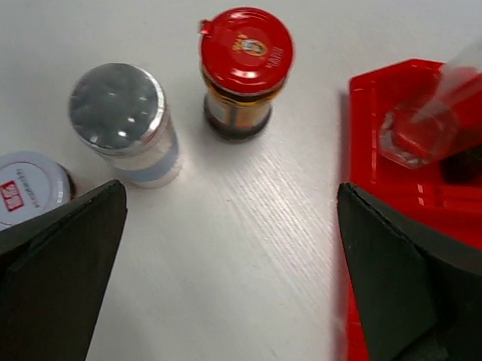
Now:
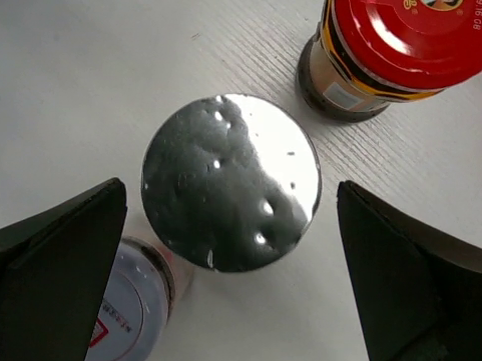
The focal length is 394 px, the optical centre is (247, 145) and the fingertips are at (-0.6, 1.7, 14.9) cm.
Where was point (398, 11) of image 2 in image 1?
[230, 50]
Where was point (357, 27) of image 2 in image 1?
[209, 54]
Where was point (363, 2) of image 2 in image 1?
[214, 42]
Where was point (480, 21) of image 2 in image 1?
[271, 64]
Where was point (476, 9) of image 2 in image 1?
[270, 58]
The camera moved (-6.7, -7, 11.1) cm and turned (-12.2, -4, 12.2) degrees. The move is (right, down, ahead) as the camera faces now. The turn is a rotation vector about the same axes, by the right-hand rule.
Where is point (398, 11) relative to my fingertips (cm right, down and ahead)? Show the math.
Match in image 1: (230, 50)
Lens distortion: small
Without the rotation = (230, 50) rotated by (12.2, 4, -12.2) degrees = (227, -41)
Disparity in x = 227 - 398 = -171 px
Pixels from centre = 227 - 247 = -20 px
Depth = (focal length * move right - pixels from centre * move ahead) / disparity = (394 * (-6.7) - (-20) * 11.1) / (-171) = (-2639.8 - (-222)) / (-171) = -2417.8 / (-171) = 14.1 cm
Right of the camera = (x - centre x) * depth / focal length = (398 - 247) * 14.1 / 394 = 5.4 cm
Down from the camera = (y - centre y) * depth / focal length = (11 - 145) * 14.1 / 394 = -4.8 cm
From the fingertips = (right, down, depth) - fingertips = (5.4, -4.8, 14.1) - (-0.6, 1.7, 14.9) = (6.0, -6.5, -0.8) cm
Is that point where the fingertips would close? no
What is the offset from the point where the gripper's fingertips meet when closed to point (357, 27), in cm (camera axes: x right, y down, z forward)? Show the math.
Match in image 1: (209, 54)
Lens distortion: small
Without the rotation = (209, 54) rotated by (12.2, 4, -12.2) degrees = (206, -31)
Disparity in x = 206 - 357 = -151 px
Pixels from centre = 206 - 247 = -41 px
Depth = (focal length * move right - pixels from centre * move ahead) / disparity = (394 * (-6.7) - (-41) * 11.1) / (-151) = (-2639.8 - (-455.1)) / (-151) = -2184.7 / (-151) = 14.5 cm
Right of the camera = (x - centre x) * depth / focal length = (357 - 247) * 14.5 / 394 = 4.0 cm
Down from the camera = (y - centre y) * depth / focal length = (27 - 145) * 14.5 / 394 = -4.3 cm
From the fingertips = (right, down, depth) - fingertips = (4.0, -4.3, 14.5) - (-0.6, 1.7, 14.9) = (4.6, -6.0, -0.4) cm
Is that point where the fingertips would close? no
